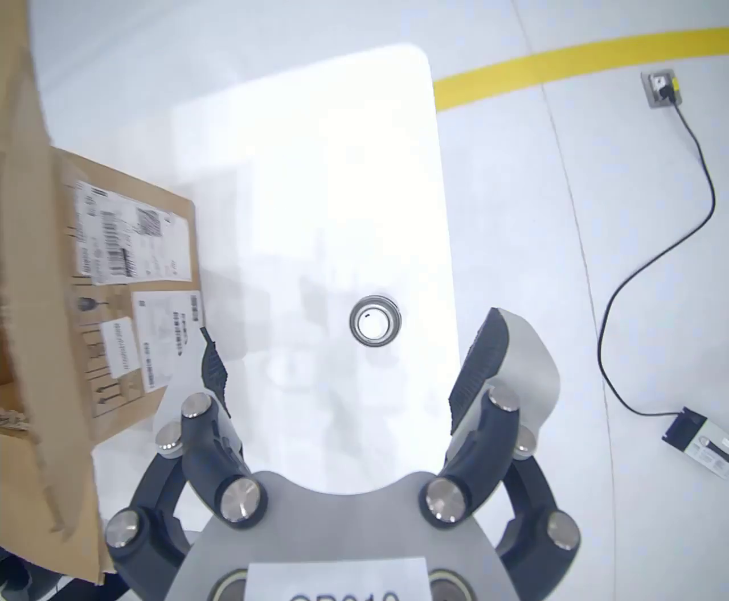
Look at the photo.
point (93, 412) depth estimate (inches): 8
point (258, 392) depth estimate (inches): 14
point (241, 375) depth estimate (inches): 14
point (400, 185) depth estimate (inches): 12
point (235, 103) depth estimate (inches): 13
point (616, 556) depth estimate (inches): 30
